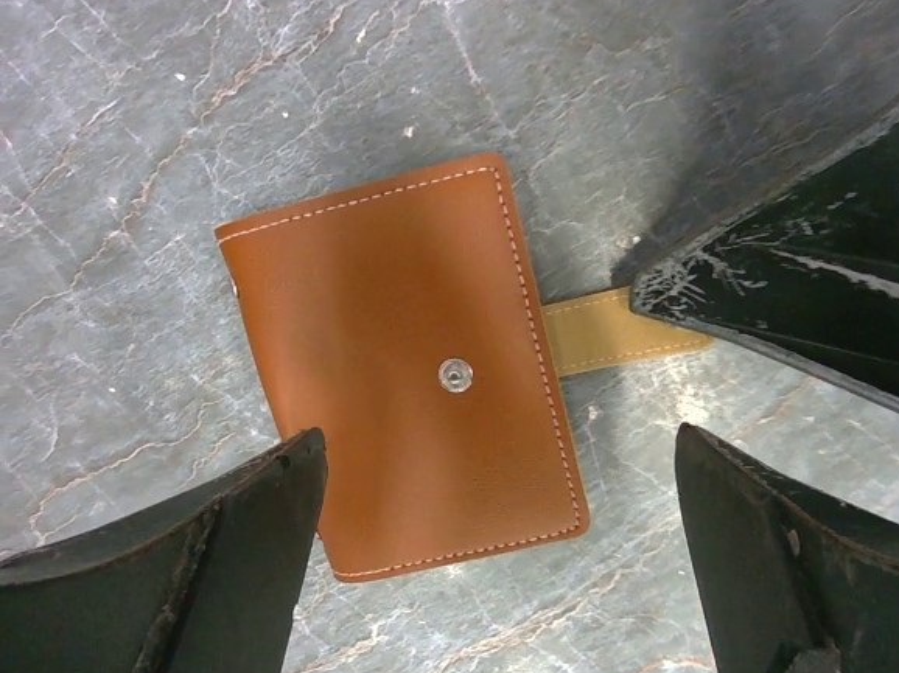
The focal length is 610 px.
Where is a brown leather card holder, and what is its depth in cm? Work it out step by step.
Location: (405, 367)
Opposite edges: (424, 168), (538, 542)
Span in the image = sqrt((538 - 424)^2 + (542 - 168)^2) = 391 px
Physical span ≈ 10.6 cm
Depth = focal length * physical span / span in the image = 610 * 10.6 / 391 = 16.5 cm
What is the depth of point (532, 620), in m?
0.200
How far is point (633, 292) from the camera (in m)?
0.166
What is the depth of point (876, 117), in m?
0.115
